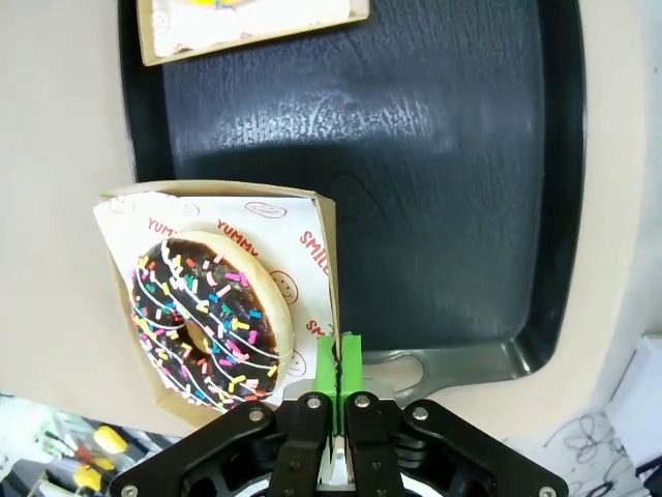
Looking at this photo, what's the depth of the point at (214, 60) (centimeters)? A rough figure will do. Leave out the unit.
21
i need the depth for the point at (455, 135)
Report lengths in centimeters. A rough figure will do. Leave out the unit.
22
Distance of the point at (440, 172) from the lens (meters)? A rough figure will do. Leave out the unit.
0.23
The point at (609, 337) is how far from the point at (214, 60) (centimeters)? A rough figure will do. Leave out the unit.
38
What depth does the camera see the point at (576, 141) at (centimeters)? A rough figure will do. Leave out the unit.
19
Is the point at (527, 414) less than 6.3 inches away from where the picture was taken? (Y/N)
N
